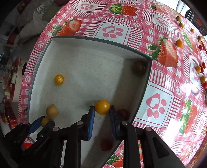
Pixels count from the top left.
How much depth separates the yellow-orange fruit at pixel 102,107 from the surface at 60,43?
39 millimetres.
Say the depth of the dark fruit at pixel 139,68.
Somewhere near 112 millimetres.
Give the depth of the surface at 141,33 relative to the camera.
Depth: 130 millimetres.
